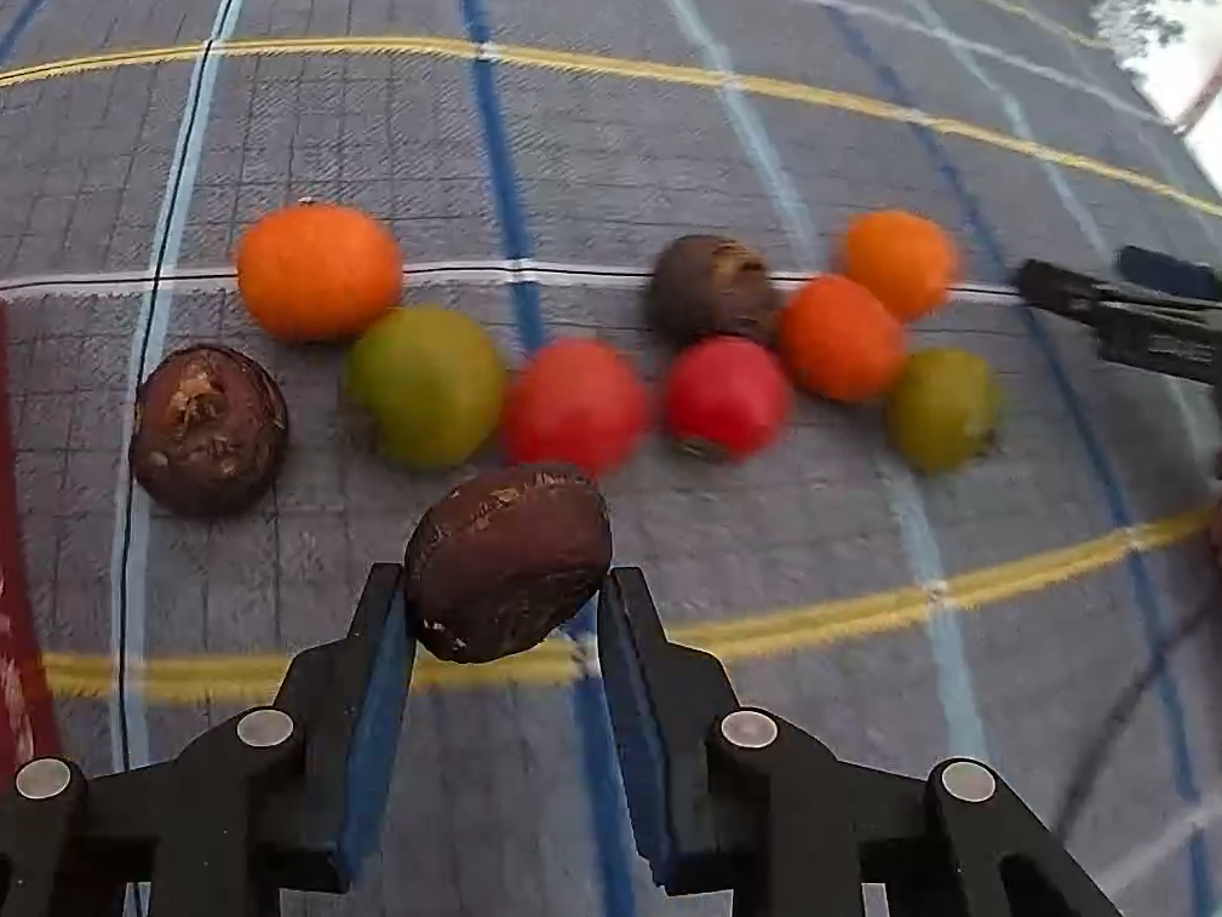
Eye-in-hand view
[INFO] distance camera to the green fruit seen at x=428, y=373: 15.9 cm
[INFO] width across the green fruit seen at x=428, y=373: 3.1 cm
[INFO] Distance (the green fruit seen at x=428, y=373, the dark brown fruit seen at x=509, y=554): 6.2 cm
